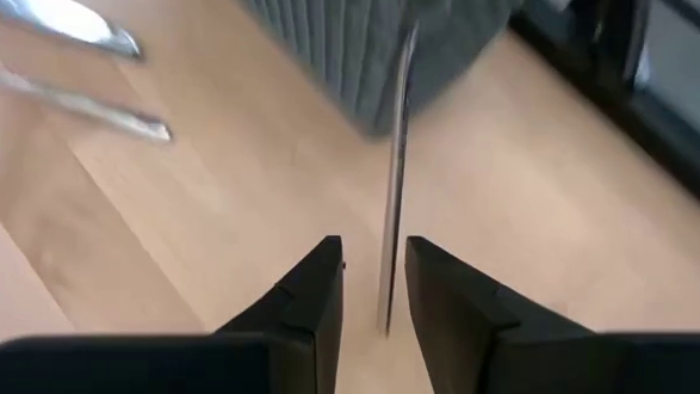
The point at (37, 69) lies at a distance from the slim knife at (395, 180) of about 0.215m.
The straight-line distance between the point at (313, 91) and the point at (502, 315) is 0.184m.
The distance from the camera to the slim knife at (395, 180) is 0.213m.
Seen from the camera, the point at (673, 325) lies at a depth of 0.204m.
From the camera's viewpoint, the closer of the point at (129, 349) and the point at (37, 69) is the point at (129, 349).
As the crow flies, the point at (168, 311) to the point at (673, 325) is 0.256m.
Measured from the camera, the farther of the point at (313, 91) and the point at (502, 315) is the point at (313, 91).
Judging by eye, the point at (168, 311) is 0.189m from the camera.
